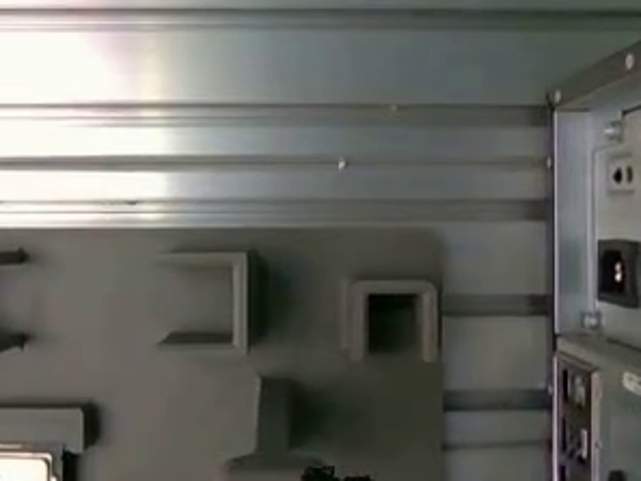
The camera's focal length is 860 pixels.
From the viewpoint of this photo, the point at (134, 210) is 0.353 metres away.
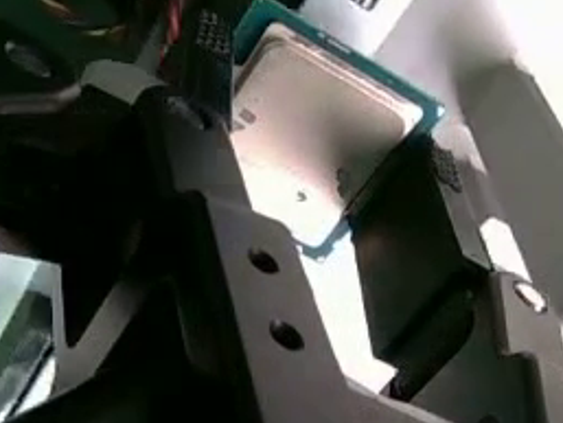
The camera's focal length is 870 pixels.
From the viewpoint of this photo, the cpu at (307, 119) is 0.152 metres away.
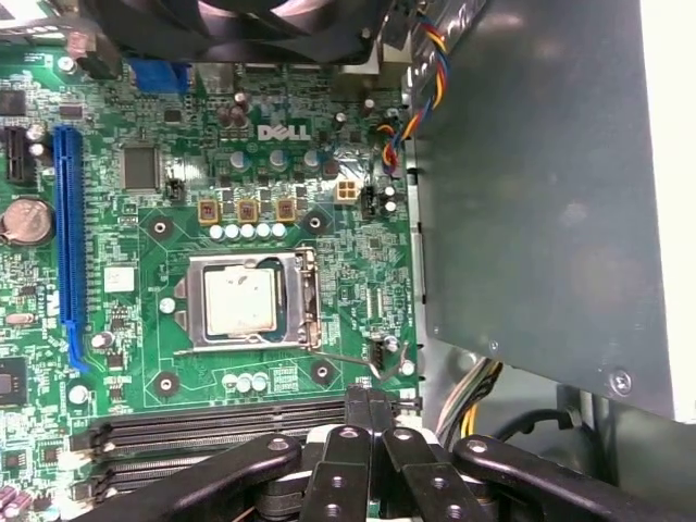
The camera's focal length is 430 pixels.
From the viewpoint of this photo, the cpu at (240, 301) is 0.209 metres away.
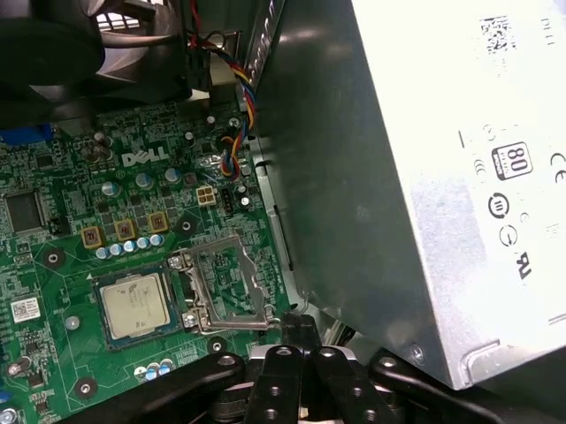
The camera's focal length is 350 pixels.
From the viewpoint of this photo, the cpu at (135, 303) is 0.198 metres away.
